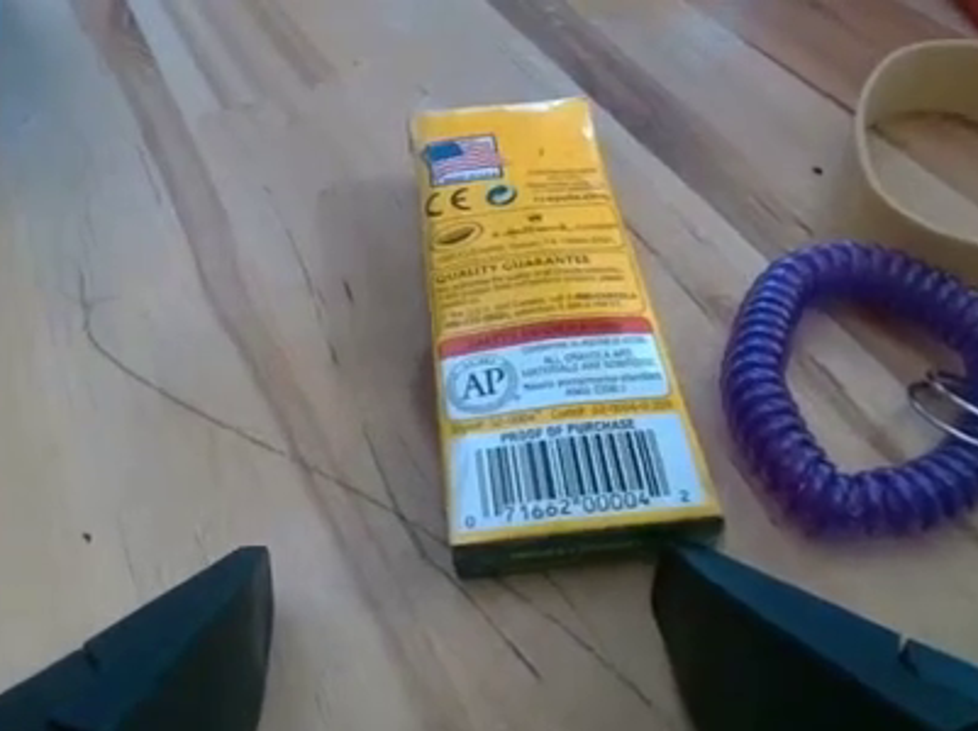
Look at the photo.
Operator: Please estimate the fingertips' distance from the barcode located at column 601, row 464. Answer in centimetres.
Robot: 2.3
Operator: How far is the purple coil from where the fingertips are, in centimetres?
Robot: 5.3
